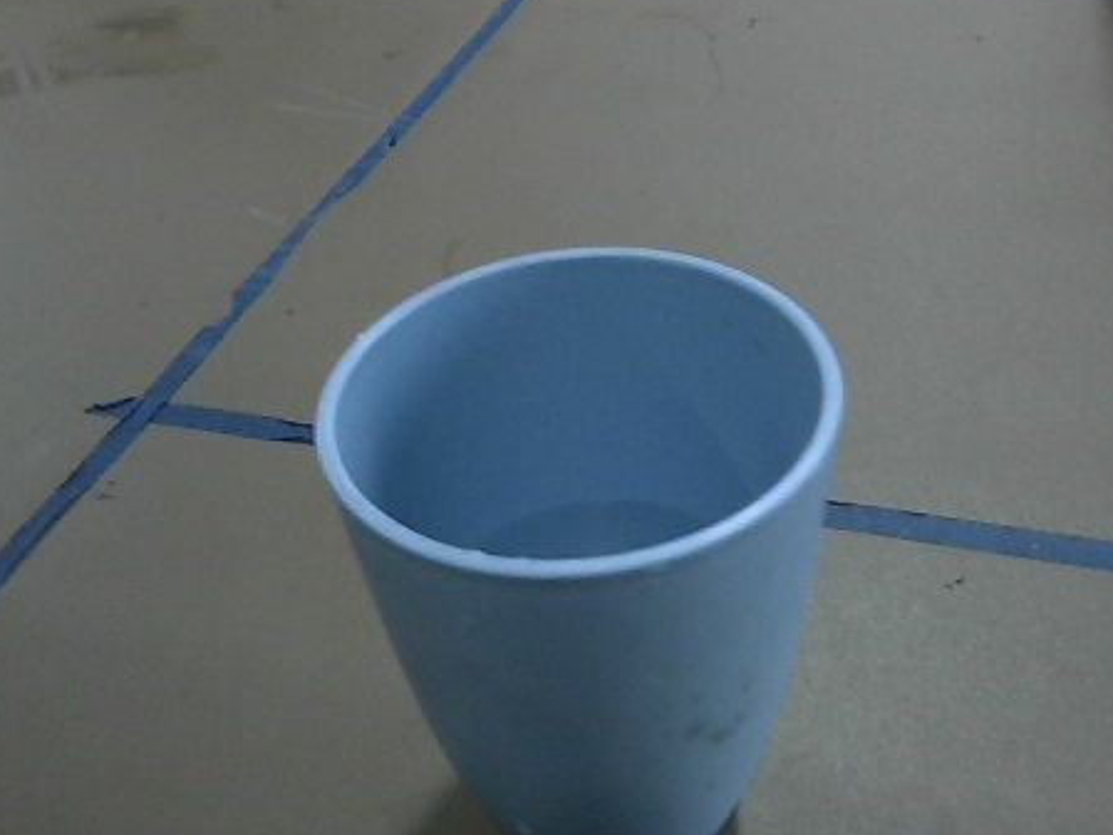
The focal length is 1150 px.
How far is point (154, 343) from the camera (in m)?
0.379
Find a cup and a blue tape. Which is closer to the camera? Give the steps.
Cup: at (576, 444), depth ≈ 22.5 cm
Blue tape: at (142, 410), depth ≈ 35.3 cm
Comparison: 22.5 < 35.3
Answer: cup
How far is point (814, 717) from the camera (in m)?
0.254
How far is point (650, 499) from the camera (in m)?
0.229
